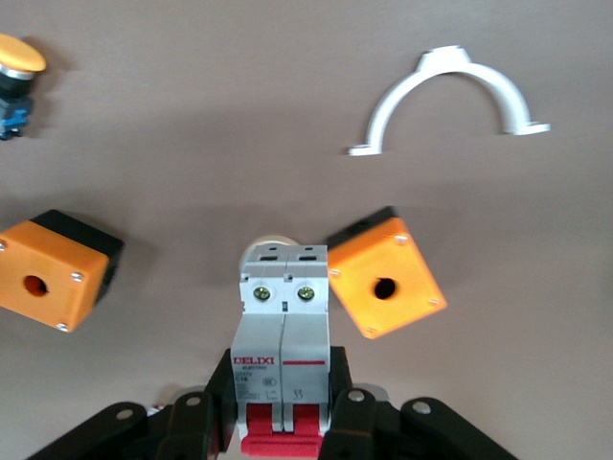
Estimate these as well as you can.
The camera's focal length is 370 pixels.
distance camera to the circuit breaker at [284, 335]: 14 cm
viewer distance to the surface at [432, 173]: 32 cm
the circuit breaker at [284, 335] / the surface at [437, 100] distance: 24 cm
